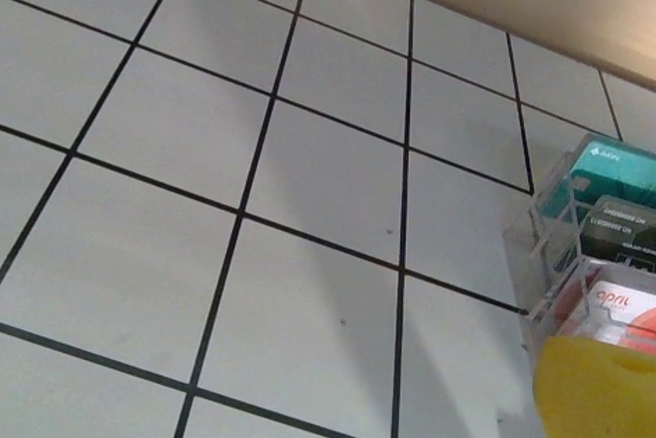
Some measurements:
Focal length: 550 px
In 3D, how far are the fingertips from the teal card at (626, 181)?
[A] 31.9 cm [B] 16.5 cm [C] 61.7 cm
[A] 31.9 cm

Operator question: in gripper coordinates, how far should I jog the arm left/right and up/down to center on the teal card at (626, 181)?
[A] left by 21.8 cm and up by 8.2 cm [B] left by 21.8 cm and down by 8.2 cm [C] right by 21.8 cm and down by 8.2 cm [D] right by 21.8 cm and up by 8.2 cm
[C] right by 21.8 cm and down by 8.2 cm

